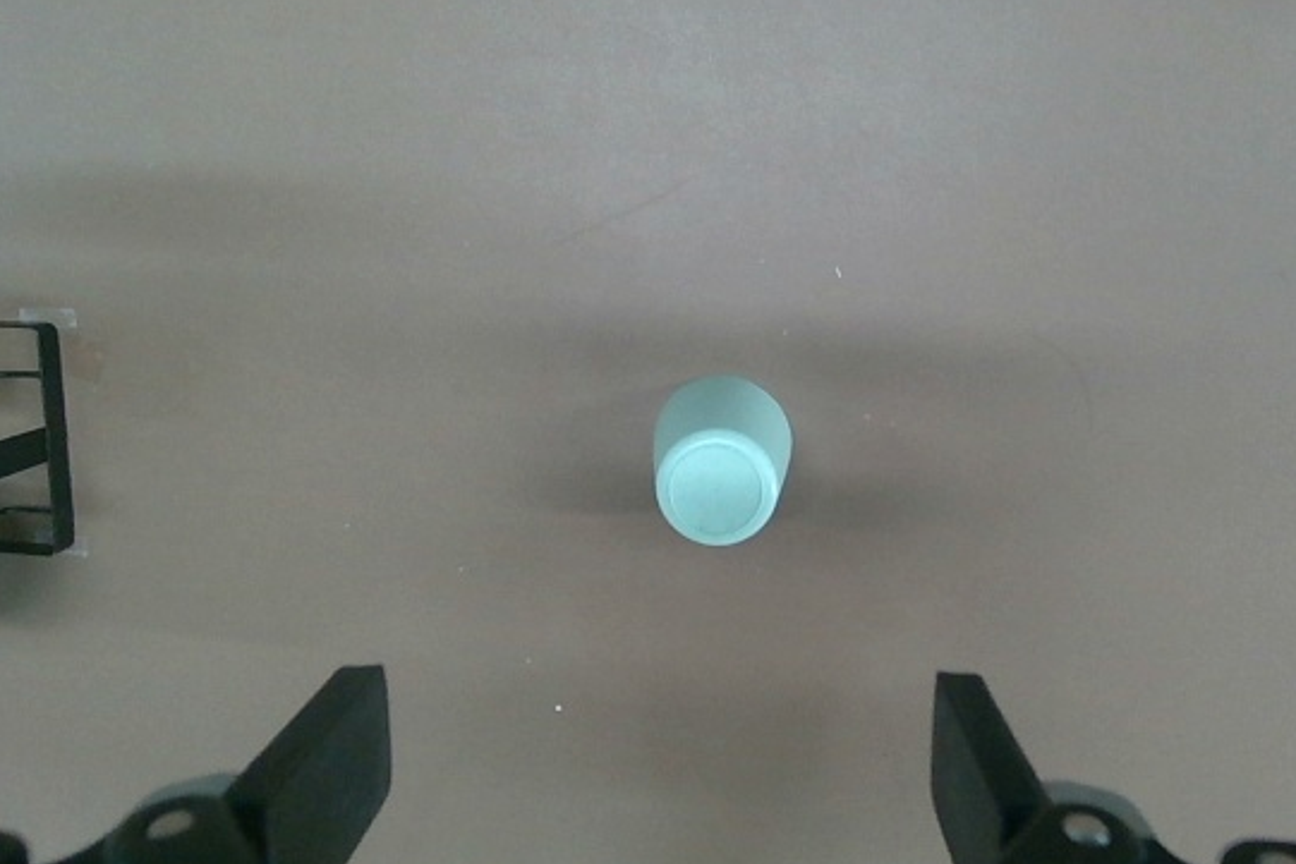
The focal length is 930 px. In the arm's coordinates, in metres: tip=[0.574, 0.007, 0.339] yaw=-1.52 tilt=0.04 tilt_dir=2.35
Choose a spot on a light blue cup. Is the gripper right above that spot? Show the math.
Light blue cup: pixel (722, 439)
Spot straight below the gripper: (724, 381)
Offset right in the image ≈ 0.001 m
Offset up in the image ≈ -0.014 m
Image right, in the arm's axes = (cos(yaw), sin(yaw)) = (cos(-1.52), sin(-1.52)) = (0.051, -0.999)
Image up, in the arm's axes = (-sin(yaw), cos(yaw)) = (0.999, 0.051)
Move = offset right × image right + offset up × image up = 0.001 × (0.051, -0.999) + (-0.014) × (0.999, 0.051) = (-0.014, -0.002) m
Goal = tip + move = (0.574, 0.007) + (-0.014, -0.002) = (0.560, 0.005) m
Length of the move = √((-0.014)² + (-0.002)²) = 0.014 m
Lined up (within 0.02 m)? 0.014 < 0.02, so yes
